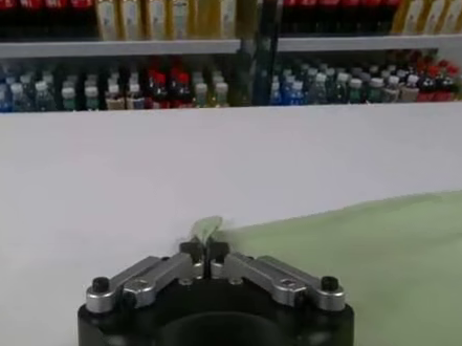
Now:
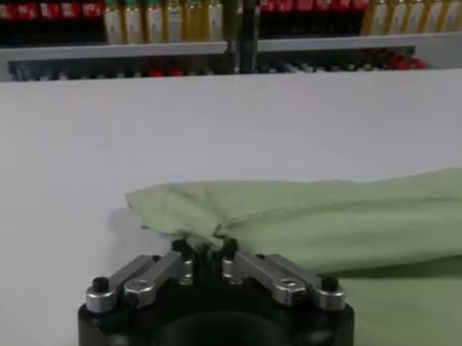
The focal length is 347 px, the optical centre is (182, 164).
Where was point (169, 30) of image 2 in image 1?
[173, 25]
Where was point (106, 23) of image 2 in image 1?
[98, 15]
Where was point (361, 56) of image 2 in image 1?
[386, 55]
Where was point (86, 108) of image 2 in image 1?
[78, 172]
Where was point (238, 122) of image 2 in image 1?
[329, 207]
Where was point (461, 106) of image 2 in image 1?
out of view
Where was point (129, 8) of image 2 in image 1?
out of view
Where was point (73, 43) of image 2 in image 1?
[59, 38]
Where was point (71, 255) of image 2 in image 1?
out of view
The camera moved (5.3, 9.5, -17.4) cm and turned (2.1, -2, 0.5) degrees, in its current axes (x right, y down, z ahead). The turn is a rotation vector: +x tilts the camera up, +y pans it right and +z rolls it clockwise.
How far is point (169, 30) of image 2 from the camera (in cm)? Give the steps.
Same point in image 1: (173, 25)
Lens distortion: small
Without the rotation = (173, 25) rotated by (-2.1, 2, -0.5) degrees = (184, 40)
Disparity in x = 184 - 169 = 15 px
Pixels from centre = 184 - 182 = 2 px
Depth = (focal length · move right - pixels from centre · move ahead) / disparity = (347 · 5.3 - 2 · (-17.4)) / 15 = (1839.1 - (-34.8)) / 15 = 1873.9 / 15 = 124.9 cm
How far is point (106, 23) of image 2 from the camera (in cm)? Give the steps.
Same point in image 1: (98, 15)
Lens distortion: small
Without the rotation = (98, 15) rotated by (-2.1, 2, -0.5) degrees = (111, 32)
Disparity in y = 32 - 23 = 9 px, too small to triangulate
Depth by eye ≈ 121.9 cm
